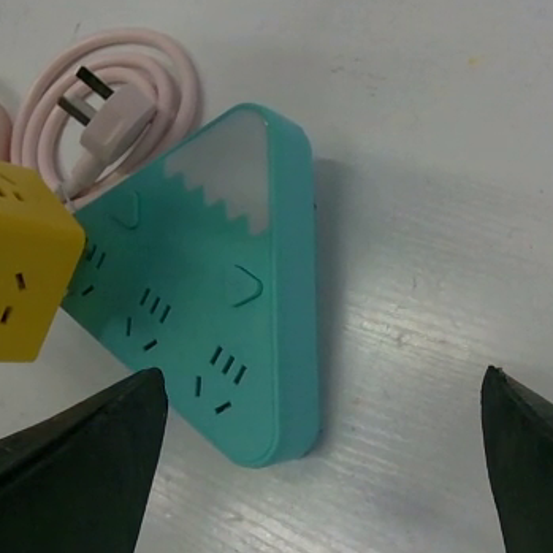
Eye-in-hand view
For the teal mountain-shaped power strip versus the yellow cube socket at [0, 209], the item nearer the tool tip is the teal mountain-shaped power strip.
